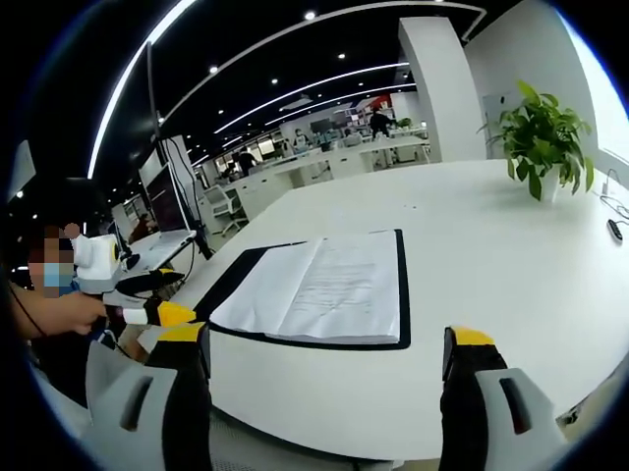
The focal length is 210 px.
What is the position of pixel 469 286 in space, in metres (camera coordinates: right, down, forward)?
(0.237, 0.075, 0.270)

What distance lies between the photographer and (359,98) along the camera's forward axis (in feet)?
17.830

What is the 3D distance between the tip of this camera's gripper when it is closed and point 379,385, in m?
0.145

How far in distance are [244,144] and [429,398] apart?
650.3cm

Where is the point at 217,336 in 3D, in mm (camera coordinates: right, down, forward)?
(-207, 190, 339)

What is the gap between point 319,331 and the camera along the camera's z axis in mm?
282

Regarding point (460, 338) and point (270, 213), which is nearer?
point (460, 338)

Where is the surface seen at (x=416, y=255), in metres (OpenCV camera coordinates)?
(0.186, 0.032, 0.384)

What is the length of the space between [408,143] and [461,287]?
2.380m

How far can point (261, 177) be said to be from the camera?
2917 mm

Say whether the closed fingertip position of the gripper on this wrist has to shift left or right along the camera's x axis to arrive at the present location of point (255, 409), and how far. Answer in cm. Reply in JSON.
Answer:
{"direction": "left", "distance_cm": 9.4}

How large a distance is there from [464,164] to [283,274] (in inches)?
40.43

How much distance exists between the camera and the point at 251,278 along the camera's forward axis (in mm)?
489

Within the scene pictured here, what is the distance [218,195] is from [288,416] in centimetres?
346.2

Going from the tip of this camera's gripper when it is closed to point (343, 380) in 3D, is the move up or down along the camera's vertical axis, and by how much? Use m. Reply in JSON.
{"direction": "down", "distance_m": 0.114}

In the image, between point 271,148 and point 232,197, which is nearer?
point 232,197

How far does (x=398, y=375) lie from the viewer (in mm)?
198

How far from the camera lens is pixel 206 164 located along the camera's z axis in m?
5.029

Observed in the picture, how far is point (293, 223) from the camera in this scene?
2.438 feet

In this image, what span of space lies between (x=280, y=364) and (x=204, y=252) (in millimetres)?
681

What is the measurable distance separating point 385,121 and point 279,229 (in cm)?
431.8

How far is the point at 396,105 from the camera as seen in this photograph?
5312 mm

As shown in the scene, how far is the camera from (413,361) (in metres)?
0.207

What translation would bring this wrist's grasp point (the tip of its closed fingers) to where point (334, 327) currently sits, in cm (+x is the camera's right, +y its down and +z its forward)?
(1.3, 6.5, 15.6)

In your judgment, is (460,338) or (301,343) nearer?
(460,338)

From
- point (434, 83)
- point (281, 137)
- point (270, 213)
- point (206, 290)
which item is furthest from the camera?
point (281, 137)

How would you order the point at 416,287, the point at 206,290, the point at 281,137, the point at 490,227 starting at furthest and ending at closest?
1. the point at 281,137
2. the point at 206,290
3. the point at 490,227
4. the point at 416,287
